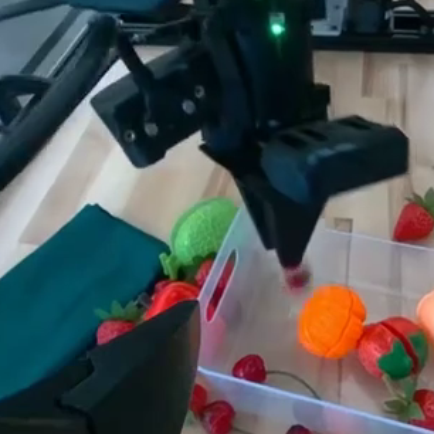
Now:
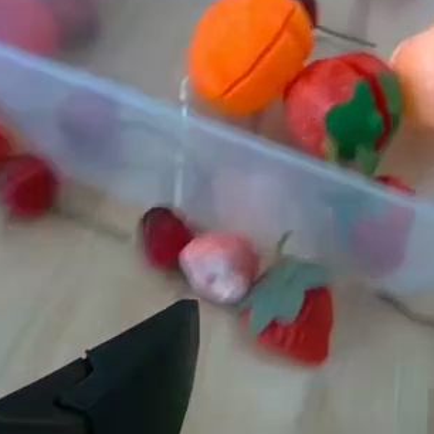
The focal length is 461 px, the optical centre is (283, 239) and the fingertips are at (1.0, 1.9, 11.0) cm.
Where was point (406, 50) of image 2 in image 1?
[424, 306]
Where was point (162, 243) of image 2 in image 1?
out of view
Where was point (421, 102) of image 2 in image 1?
out of view
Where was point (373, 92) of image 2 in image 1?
[404, 345]
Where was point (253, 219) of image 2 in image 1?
[349, 431]
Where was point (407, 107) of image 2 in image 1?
[429, 342]
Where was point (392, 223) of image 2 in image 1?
[433, 426]
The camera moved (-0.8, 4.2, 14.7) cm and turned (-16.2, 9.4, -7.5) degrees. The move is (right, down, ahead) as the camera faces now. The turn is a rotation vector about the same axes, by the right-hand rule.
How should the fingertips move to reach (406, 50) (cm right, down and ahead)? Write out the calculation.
Match in image 1: (424, 306)
Lens distortion: small
Without the rotation = (424, 306) rotated by (16.2, -9.4, 7.5) degrees = (343, 187)
Shift in y = 187 - 50 = 137 px
Pixels from centre = 187 - 239 = -52 px
Depth = (focal length * move down - pixels from centre * move ahead) / shift = (461 * 4.2 - (-52) * 14.7) / 137 = (1936.2 - (-764.4)) / 137 = 2700.6 / 137 = 19.7 cm
Right of the camera = (x - centre x) * depth / focal length = (406 - 283) * 19.7 / 461 = 5.3 cm
Down from the camera = (y - centre y) * depth / focal length = (50 - 239) * 19.7 / 461 = -8.1 cm
From the fingertips = (right, down, depth) - fingertips = (5.3, -8.1, 19.7) - (1.0, 1.9, 11.0) = (4.3, -10.0, 8.7) cm
Between the fingers? no
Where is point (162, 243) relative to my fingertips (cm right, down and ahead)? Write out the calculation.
Match in image 1: out of view, so can't triangulate
Depth: about 16.8 cm
Right of the camera = (x - centre x) * depth / focal length = (162 - 283) * 16.8 / 461 = -4.4 cm
Down from the camera = (y - centre y) * depth / focal length = (243 - 239) * 16.8 / 461 = 0.1 cm
From the fingertips = (right, down, depth) - fingertips = (-4.4, 0.1, 16.8) - (1.0, 1.9, 11.0) = (-5.4, -1.8, 5.8) cm
Between the fingers? no
